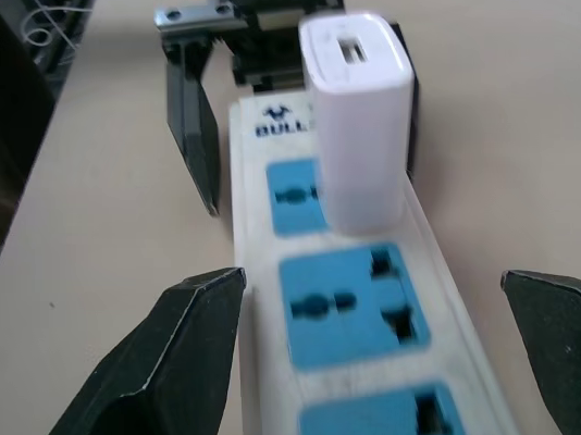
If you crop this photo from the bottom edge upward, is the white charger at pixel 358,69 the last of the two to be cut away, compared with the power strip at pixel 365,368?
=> yes
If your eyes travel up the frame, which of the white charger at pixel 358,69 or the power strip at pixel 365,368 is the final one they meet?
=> the white charger
